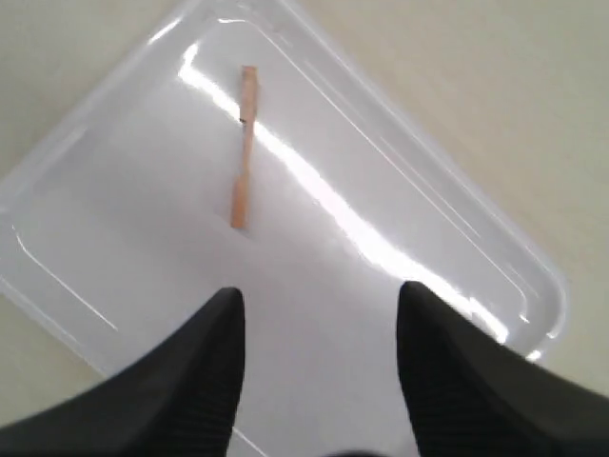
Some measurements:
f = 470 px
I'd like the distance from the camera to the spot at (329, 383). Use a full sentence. The picture puts the spot at (329, 383) at a depth of 0.247 m.
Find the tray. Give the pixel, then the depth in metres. (125, 287), 0.231 m
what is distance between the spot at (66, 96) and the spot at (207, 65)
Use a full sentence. The Euclidean distance from the spot at (66, 96) to the spot at (207, 65) measures 0.068 m.
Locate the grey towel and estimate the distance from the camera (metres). There isn't a grey towel in this view.
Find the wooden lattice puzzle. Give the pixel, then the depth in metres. No wooden lattice puzzle in view, so I can't say.
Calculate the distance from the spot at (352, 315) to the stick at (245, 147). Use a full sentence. Taking depth into account, the spot at (352, 315) and the stick at (245, 147) are 0.103 m apart.
